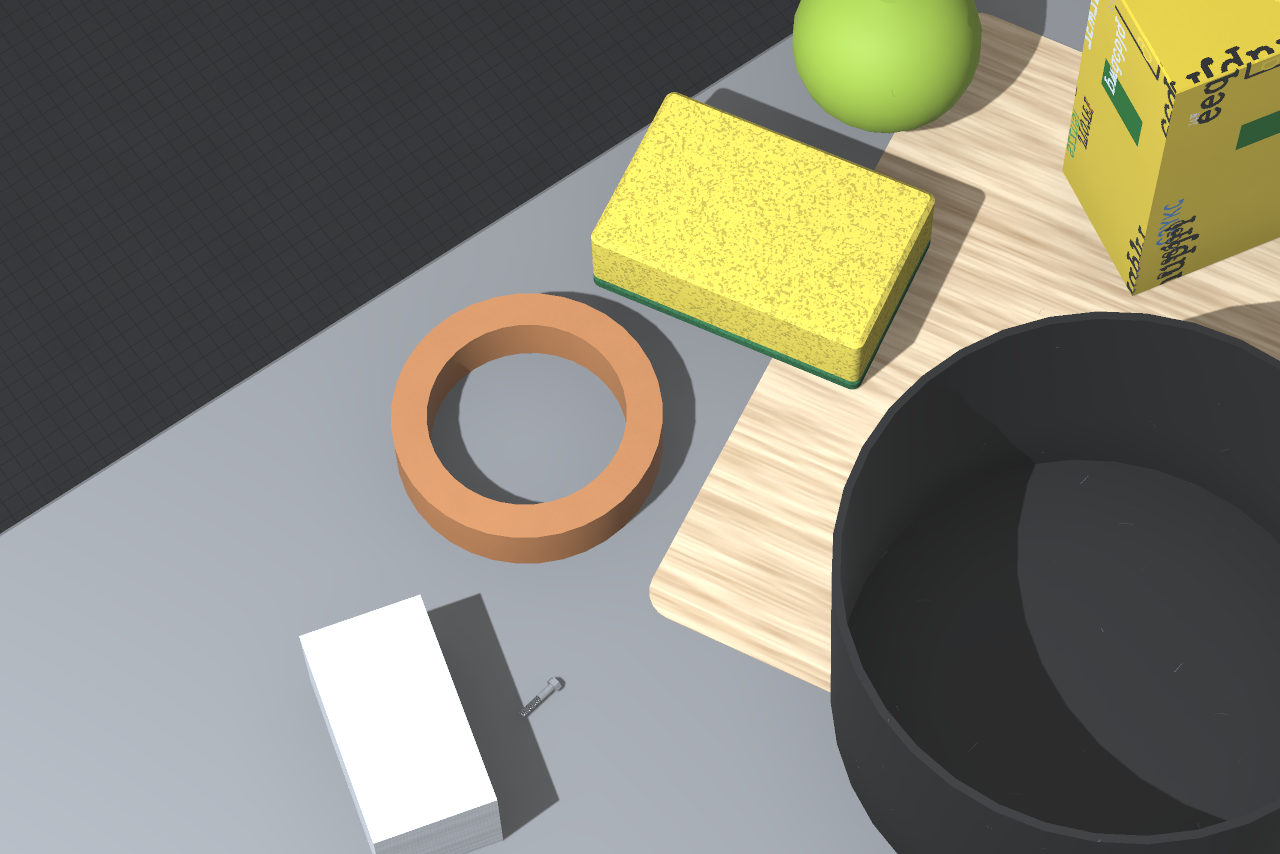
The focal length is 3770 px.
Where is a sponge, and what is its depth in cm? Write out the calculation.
Location: (762, 239)
Opposite edges: (620, 180), (903, 296)
Apparent size = √((903 − 620)² + (296 − 180)²) = 306 px
Real size ≈ 11.8 cm
Distance from the camera = focal length × real size ÷ apparent size = 3770 × 11.8 ÷ 306 = 145.4 cm
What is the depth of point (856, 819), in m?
1.381
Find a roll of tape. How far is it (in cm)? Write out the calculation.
Location: (514, 335)
Opposite edges: (391, 428), (662, 428)
Apparent size = 662 − 391 = 271 px
Real size ≈ 10.3 cm
Distance from the camera = focal length × real size ÷ apparent size = 3770 × 10.3 ÷ 271 = 143.3 cm
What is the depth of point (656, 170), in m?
1.457
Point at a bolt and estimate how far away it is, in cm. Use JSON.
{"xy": [541, 696], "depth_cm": 140.0}
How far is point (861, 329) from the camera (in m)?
1.426
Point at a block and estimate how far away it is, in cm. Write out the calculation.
Location: (402, 733)
Opposite edges: (339, 760), (465, 715)
Apparent size = √((465 − 339)² + (760 − 715)²) = 134 px
Real size ≈ 4.8 cm
Distance from the camera = focal length × real size ÷ apparent size = 3770 × 4.8 ÷ 134 = 135.0 cm
